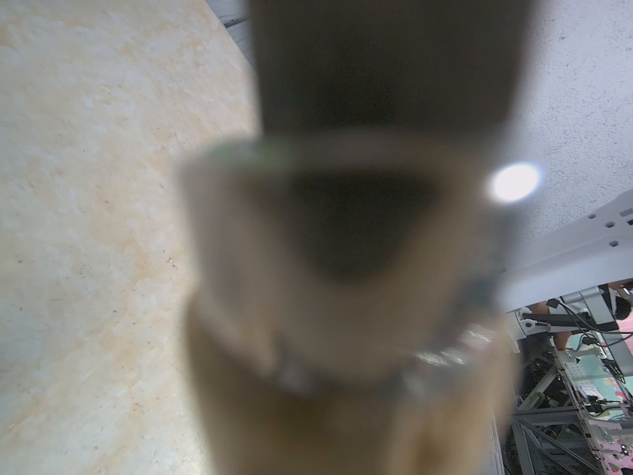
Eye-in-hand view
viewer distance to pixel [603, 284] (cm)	26
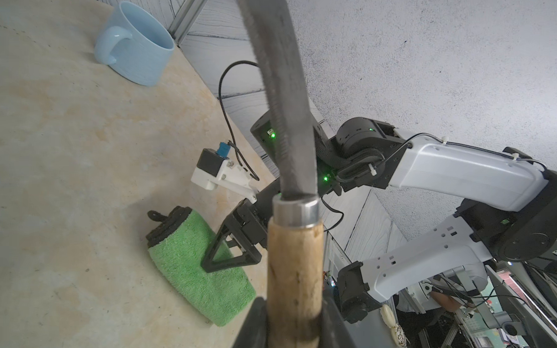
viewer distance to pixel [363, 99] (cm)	57
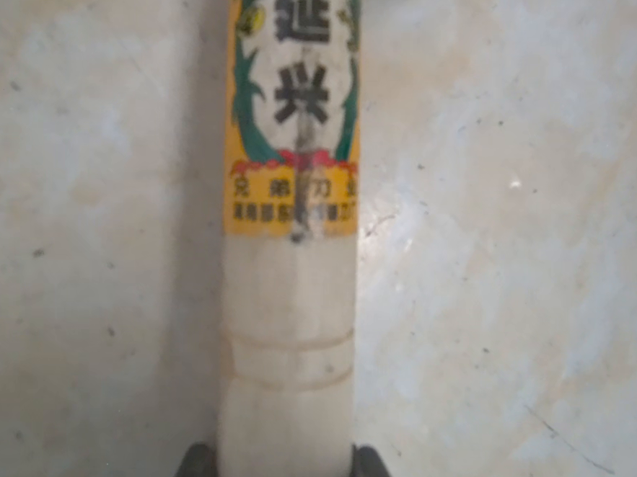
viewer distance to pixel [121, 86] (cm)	8
